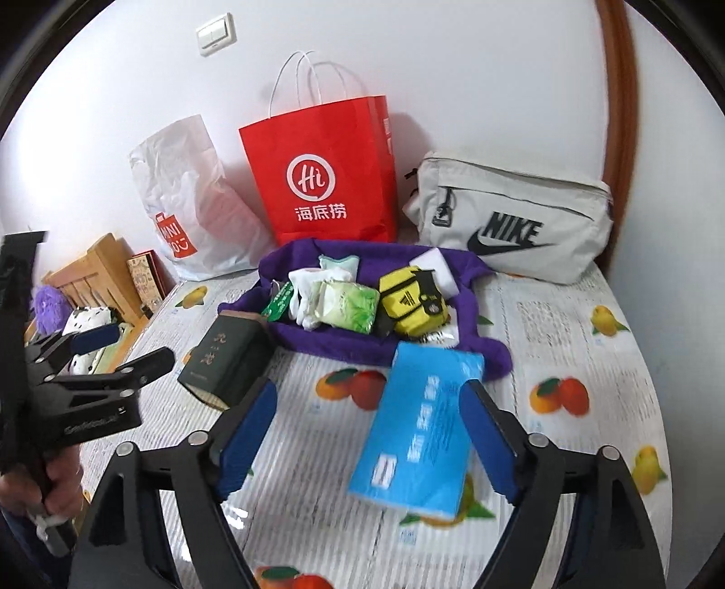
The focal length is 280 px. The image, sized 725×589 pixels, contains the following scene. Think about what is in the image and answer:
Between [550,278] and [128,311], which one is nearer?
[550,278]

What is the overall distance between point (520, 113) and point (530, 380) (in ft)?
1.552

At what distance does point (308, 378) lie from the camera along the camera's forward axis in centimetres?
32.9

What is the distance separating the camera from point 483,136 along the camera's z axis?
0.425m

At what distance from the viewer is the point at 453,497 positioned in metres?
0.165

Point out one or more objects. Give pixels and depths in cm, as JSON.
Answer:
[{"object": "yellow pouch", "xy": [410, 301], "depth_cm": 35.2}, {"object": "white Miniso bag", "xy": [186, 204], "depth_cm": 38.0}, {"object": "blue tissue pack", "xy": [417, 431], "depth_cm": 20.7}, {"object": "dark green box", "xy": [227, 358], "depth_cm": 28.5}, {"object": "grey Nike bag", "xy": [512, 218], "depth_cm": 35.9}, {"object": "purple cloth", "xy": [345, 342], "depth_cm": 31.8}]

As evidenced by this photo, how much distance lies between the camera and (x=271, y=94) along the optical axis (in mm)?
408

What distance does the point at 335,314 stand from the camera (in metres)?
0.340

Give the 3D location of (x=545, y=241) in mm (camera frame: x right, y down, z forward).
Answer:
(267, -99, 350)

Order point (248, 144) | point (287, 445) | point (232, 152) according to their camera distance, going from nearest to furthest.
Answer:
point (287, 445) < point (248, 144) < point (232, 152)

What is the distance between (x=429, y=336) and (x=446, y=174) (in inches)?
10.00

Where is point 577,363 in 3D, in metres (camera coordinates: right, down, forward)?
(0.266, 0.070, 0.277)

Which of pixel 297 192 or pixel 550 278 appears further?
pixel 297 192

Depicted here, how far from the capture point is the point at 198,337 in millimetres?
407

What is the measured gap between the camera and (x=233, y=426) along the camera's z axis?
0.261 ft

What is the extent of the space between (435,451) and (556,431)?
153mm

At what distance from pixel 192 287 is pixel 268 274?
22.7 centimetres

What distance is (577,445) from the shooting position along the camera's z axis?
0.677 ft
